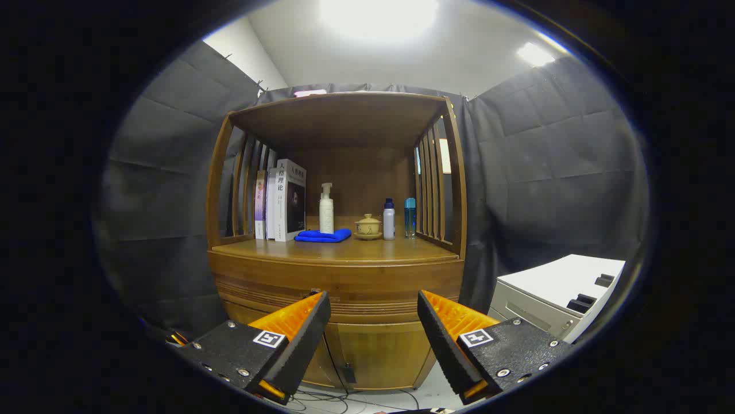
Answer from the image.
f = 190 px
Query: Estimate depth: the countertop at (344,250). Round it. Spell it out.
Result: thirty-nine centimetres
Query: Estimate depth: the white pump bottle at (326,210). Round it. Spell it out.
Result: fifty-five centimetres
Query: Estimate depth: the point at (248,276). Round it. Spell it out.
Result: twenty-nine centimetres
